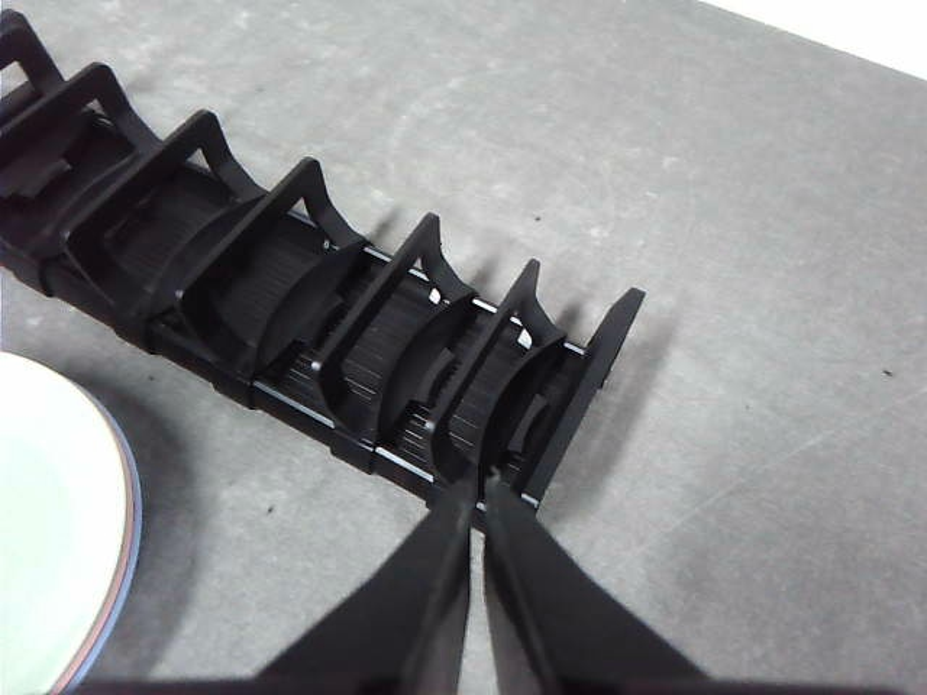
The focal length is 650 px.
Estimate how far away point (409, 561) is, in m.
0.090
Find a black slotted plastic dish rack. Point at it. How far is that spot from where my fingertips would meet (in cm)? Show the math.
Where the fingertips would meet: at (480, 502), depth ≈ 12.3 cm
Black slotted plastic dish rack: at (426, 384), depth ≈ 34.2 cm
Forward = object depth − fingertip depth = 34.2 − 12.3 = 21.9 cm
Right of the fingertips ≈ -2.7 cm
Down from the fingertips ≈ -0.9 cm
Total distance = √(forward² + right² + down²) = √(21.9² + (-2.7)² + (-0.9)²) = 22.1 cm
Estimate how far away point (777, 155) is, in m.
0.465
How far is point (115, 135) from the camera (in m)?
0.410
